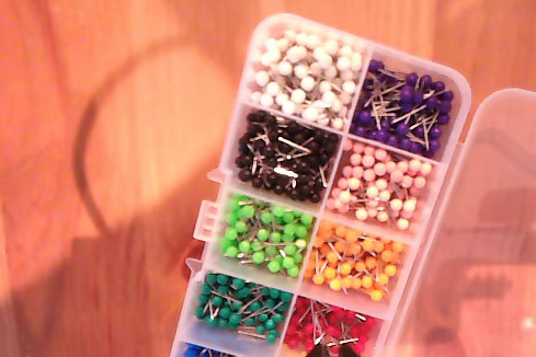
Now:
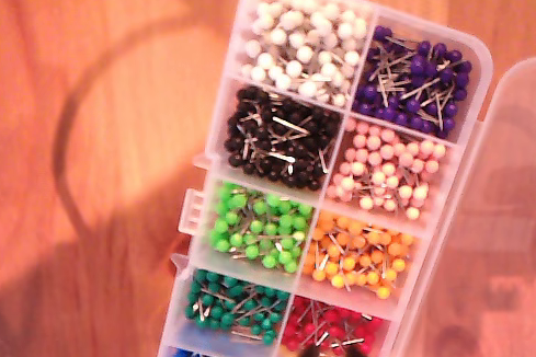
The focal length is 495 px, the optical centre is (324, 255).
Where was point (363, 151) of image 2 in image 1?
[359, 168]
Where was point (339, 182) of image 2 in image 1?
[337, 195]
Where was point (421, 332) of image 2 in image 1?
[410, 332]
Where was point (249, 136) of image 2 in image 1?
[257, 154]
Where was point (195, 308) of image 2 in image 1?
[206, 308]
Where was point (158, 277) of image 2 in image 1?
[172, 280]
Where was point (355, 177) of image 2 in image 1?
[352, 191]
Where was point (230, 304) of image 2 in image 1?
[237, 305]
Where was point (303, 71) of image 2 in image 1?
[306, 98]
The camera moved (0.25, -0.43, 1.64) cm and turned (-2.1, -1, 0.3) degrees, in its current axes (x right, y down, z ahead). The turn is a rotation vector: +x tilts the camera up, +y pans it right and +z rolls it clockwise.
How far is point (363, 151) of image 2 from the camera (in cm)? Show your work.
Same point in image 1: (359, 168)
Lens distortion: small
Corrected for the turn = (359, 168) rotated by (2.1, 1, -0.3) degrees = (367, 149)
Parallax in x = 367 - 363 = 4 px, too small to triangulate
Estimated depth: about 13.9 cm
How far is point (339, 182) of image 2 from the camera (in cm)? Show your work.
Same point in image 1: (337, 195)
Lens distortion: small
Corrected for the turn = (337, 195) rotated by (2.1, 1, -0.3) degrees = (345, 176)
Parallax in x = 345 - 339 = 6 px, too small to triangulate
Estimated depth: about 14.0 cm
